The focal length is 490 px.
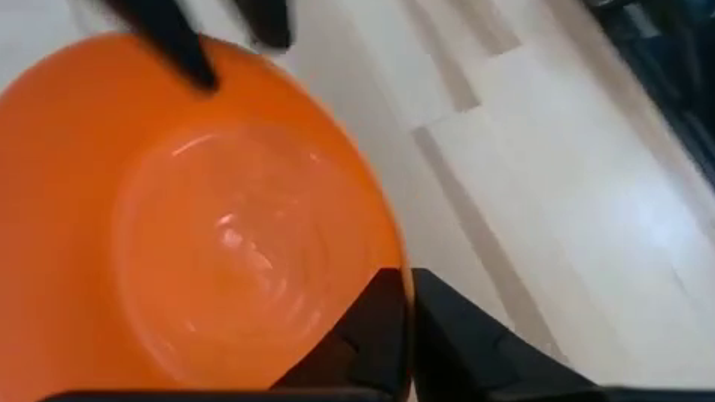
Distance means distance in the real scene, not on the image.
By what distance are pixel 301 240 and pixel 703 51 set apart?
258mm

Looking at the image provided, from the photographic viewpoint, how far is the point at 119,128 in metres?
0.136

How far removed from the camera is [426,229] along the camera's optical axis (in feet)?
0.753

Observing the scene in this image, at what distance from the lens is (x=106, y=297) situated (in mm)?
143

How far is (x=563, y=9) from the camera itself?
29.3 centimetres

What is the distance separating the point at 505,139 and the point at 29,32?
0.798 feet

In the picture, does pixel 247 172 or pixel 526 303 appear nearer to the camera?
pixel 247 172

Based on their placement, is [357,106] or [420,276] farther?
[357,106]

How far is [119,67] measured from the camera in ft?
0.410

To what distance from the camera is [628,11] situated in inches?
10.98

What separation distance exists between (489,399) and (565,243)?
20.0 centimetres

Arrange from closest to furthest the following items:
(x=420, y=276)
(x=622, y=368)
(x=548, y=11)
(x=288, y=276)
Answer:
(x=420, y=276) → (x=288, y=276) → (x=622, y=368) → (x=548, y=11)

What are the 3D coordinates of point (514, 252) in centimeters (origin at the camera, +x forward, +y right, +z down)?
(23.1, 7.5, 2.4)

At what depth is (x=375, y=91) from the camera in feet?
0.831

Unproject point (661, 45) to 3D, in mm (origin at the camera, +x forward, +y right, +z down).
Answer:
(277, 174, -89)

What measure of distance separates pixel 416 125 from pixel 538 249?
0.085m

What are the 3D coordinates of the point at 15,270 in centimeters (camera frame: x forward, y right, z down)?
(12.8, -9.0, 1.8)

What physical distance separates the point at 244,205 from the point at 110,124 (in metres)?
0.042

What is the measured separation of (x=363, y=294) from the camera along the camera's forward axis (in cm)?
9.0

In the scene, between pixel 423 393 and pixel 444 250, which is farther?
pixel 444 250

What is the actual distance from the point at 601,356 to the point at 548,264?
0.153 ft

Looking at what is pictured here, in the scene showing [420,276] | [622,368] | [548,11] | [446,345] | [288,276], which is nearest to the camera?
[446,345]

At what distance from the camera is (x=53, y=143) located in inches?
5.09
